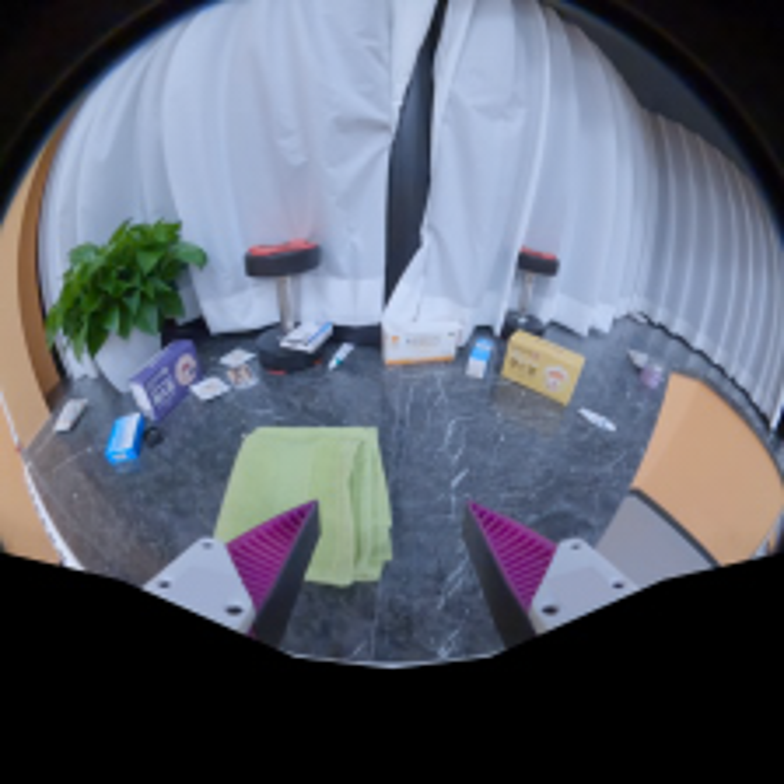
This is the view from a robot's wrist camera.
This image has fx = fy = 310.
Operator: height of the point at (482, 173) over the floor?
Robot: 17.3 in.
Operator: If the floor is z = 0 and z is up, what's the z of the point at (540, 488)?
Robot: 0.0 in.
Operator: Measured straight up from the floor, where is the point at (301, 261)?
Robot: 9.2 in.
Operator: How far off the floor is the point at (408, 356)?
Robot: 0.6 in.
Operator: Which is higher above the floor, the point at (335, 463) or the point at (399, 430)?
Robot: The point at (335, 463).
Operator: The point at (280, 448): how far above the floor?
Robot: 2.6 in.
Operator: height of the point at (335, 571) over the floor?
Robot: 1.6 in.
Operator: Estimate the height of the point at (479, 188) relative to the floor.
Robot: 15.8 in.
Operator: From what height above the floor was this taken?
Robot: 13.7 in.
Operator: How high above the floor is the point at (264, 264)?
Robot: 9.4 in.
